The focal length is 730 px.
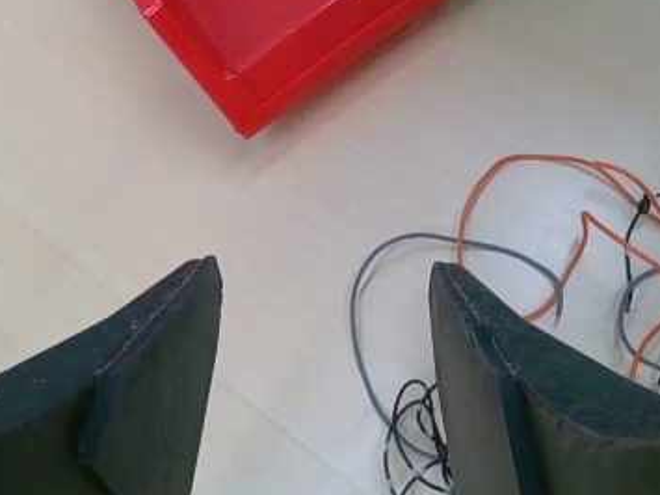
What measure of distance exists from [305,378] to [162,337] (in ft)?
0.66

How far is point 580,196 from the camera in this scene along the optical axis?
11.58 inches

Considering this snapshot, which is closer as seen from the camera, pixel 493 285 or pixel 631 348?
pixel 631 348

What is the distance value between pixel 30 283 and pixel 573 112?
10.18 inches

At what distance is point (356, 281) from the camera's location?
0.30 metres

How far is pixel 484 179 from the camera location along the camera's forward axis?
0.30m

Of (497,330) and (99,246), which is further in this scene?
(99,246)

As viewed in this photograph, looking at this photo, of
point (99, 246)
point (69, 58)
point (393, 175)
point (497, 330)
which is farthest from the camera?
point (69, 58)

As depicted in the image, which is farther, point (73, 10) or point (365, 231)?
point (73, 10)

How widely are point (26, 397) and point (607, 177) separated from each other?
260mm

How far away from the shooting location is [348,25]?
11.66 inches

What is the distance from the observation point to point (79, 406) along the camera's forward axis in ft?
0.26

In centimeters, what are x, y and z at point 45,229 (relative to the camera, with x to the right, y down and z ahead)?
(-13.6, -0.9, 35.2)

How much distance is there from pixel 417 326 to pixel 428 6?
0.13 m

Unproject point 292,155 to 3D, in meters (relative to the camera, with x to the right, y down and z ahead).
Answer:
(-0.017, -0.042, 0.330)

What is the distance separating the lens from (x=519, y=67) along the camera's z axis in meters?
0.31

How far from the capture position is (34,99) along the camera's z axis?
37.2cm

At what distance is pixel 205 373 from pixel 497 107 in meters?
0.21

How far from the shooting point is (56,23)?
0.38 m

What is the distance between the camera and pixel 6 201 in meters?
0.36

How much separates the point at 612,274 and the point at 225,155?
0.18 m

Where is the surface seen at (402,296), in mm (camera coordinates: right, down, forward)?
(30, 20, 303)

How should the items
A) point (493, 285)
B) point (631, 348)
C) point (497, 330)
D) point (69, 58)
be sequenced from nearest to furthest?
point (497, 330) < point (631, 348) < point (493, 285) < point (69, 58)
